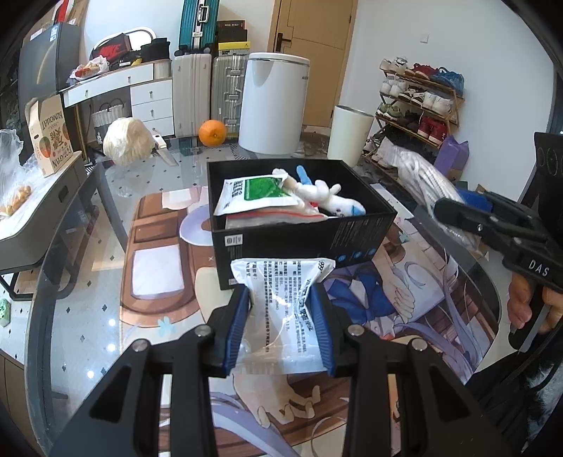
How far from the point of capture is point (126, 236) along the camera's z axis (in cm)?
51.7

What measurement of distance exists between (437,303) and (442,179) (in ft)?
0.540

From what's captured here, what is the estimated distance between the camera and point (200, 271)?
0.205m

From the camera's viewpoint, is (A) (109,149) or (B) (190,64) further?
(B) (190,64)

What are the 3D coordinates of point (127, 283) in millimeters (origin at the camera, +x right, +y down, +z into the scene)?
(-156, 51, 177)

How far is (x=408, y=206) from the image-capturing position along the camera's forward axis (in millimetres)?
368

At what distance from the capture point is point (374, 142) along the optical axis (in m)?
1.690

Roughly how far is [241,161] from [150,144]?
320mm

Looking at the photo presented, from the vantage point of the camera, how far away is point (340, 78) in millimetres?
1962

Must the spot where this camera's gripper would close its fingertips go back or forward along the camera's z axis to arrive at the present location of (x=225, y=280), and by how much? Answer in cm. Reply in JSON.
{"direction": "forward", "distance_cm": 5.1}

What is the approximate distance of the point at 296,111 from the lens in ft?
1.348

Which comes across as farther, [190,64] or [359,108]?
[359,108]

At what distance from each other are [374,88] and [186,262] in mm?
2322

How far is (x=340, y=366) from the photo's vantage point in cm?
6.5

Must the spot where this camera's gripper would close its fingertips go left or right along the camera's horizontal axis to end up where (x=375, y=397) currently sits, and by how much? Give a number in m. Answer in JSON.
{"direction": "right", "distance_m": 0.027}

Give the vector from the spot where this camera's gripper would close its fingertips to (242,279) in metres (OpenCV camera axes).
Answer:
(-0.023, -0.006, 0.002)

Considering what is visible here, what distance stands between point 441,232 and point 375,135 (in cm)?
164.4

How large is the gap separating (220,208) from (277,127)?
321 millimetres

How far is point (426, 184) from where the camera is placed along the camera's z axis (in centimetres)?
12.9

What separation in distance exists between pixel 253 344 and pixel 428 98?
5.394 feet

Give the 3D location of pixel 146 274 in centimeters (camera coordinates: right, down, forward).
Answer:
(-13.8, 4.2, 19.0)

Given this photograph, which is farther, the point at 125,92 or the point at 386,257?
the point at 125,92

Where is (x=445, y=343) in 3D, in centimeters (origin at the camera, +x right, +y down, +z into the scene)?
(18.4, 12.3, 16.3)

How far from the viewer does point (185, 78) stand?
1.186m

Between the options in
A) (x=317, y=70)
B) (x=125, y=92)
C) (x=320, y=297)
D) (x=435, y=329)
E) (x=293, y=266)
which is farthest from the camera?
(x=317, y=70)

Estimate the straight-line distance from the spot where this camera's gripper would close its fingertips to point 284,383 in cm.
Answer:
8.1

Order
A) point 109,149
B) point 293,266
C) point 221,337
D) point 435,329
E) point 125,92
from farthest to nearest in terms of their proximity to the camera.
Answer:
point 125,92, point 109,149, point 435,329, point 293,266, point 221,337
